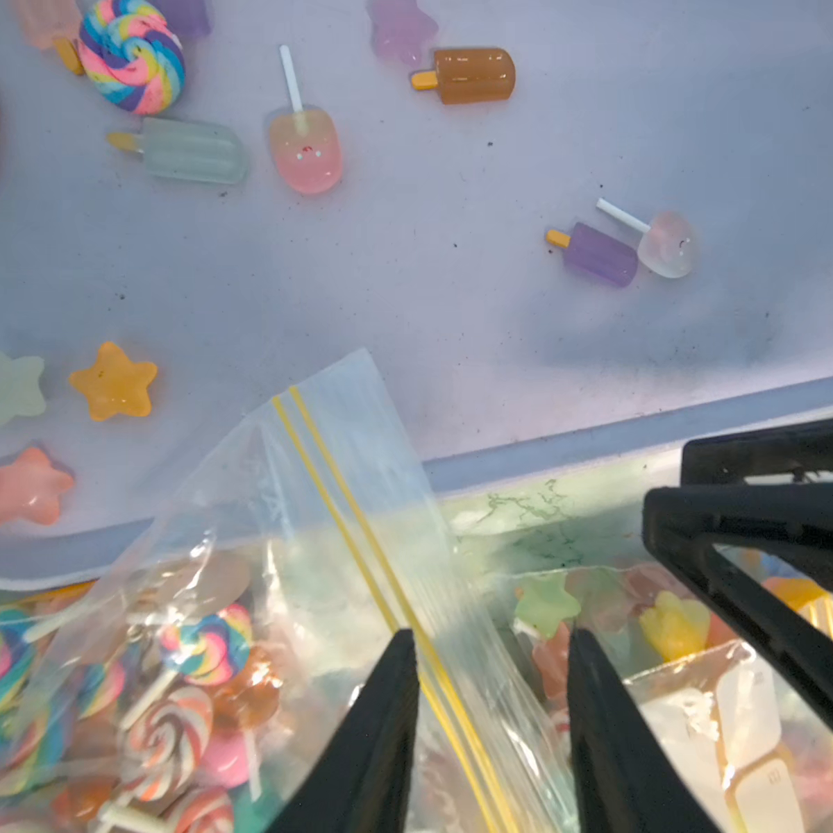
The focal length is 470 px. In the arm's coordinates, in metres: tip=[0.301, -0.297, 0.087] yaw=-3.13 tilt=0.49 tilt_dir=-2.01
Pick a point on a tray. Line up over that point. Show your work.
Tray: at (774, 116)
Spot straight below the gripper: (438, 538)
Error right in the image ~ 0.130 m
Error up in the image ~ 0.146 m
Image right, in the arm's axes = (cos(yaw), sin(yaw)) = (cos(-3.13), sin(-3.13)) = (-1.000, -0.012)
Image up, in the arm's axes = (-sin(yaw), cos(yaw)) = (0.012, -1.000)
Move = error right * image right + error up * image up = 0.130 * (-1.000, -0.012) + 0.146 * (0.012, -1.000) = (-0.128, -0.148) m
New position = tip + move = (0.301, -0.297) + (-0.128, -0.148) = (0.173, -0.445) m
Distance to move = sqrt((-0.128)**2 + (-0.148)**2) = 0.196 m
Lined up before the move (within 0.02 m)? 0.196 >= 0.02, so no
